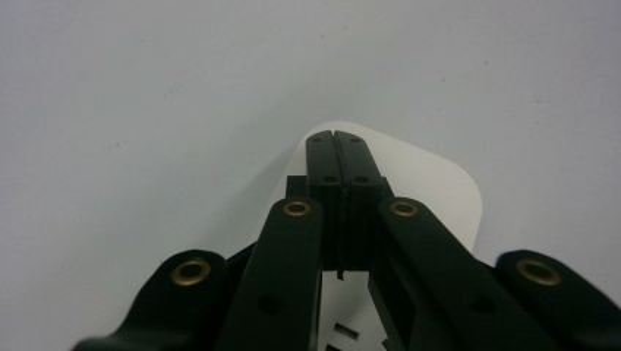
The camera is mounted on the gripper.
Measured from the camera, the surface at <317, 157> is 9.5 cm away.
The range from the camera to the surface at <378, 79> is 16.5 cm.
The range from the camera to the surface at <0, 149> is 15.3 cm.
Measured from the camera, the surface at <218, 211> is 14.0 cm away.
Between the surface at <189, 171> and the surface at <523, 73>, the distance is 17.6 cm.
